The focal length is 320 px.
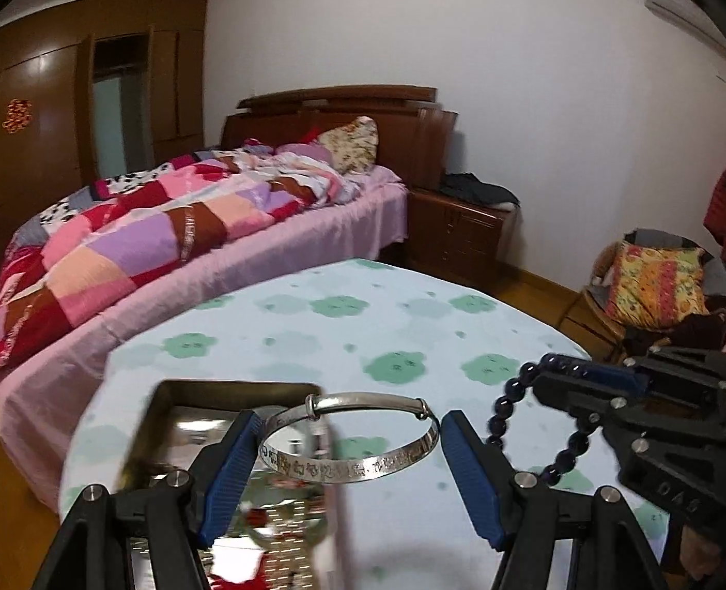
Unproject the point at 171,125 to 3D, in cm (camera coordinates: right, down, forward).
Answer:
(-191.3, -182.0, 250.6)

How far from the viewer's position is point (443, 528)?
180 millimetres

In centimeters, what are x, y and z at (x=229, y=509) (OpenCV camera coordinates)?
(-3.8, 5.9, 6.9)

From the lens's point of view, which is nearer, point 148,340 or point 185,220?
point 148,340

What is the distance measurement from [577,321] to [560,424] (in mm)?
1028

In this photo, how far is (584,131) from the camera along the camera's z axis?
1.250 meters

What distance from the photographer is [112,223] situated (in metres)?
0.776

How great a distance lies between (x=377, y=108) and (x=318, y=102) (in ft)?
1.772

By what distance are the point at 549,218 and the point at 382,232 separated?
3.264 ft

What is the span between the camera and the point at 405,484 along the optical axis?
212 mm

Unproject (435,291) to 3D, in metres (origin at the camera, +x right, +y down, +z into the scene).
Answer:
(0.103, -0.005, 0.445)

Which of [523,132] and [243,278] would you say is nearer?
[243,278]

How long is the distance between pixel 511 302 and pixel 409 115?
119.1 centimetres

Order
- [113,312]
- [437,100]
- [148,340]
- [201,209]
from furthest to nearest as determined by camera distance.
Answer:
[437,100], [201,209], [113,312], [148,340]

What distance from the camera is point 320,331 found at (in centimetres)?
36.3

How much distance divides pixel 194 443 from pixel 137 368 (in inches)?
5.09

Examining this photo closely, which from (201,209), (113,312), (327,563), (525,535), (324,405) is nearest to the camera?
(525,535)

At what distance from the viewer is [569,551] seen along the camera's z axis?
14.4 cm

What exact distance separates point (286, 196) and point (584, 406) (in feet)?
4.062

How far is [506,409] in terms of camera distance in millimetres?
140

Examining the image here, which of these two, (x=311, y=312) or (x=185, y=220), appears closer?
(x=311, y=312)

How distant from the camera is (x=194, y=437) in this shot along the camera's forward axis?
22.6 centimetres

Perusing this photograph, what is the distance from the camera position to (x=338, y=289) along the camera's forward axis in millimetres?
435
